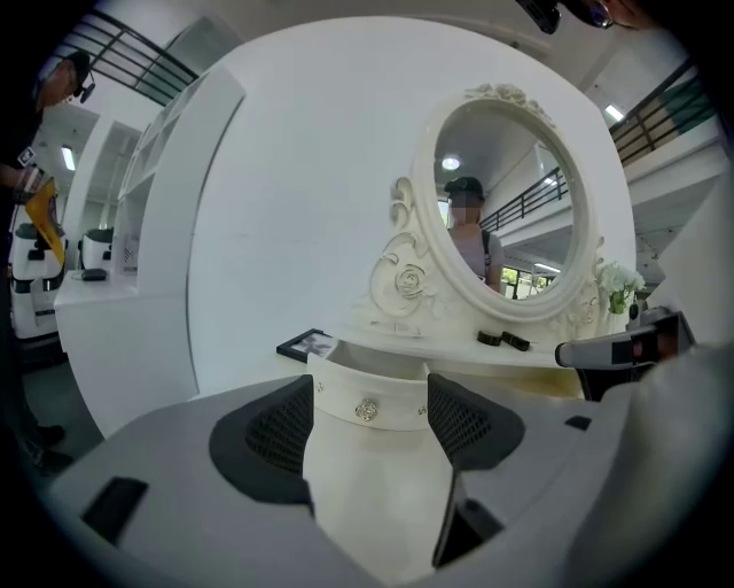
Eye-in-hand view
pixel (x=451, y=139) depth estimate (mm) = 337
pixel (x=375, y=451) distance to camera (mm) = 152
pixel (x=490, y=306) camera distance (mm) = 319
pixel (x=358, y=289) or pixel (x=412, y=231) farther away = pixel (x=358, y=289)
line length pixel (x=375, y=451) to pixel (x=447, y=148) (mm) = 607
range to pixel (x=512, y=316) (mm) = 310
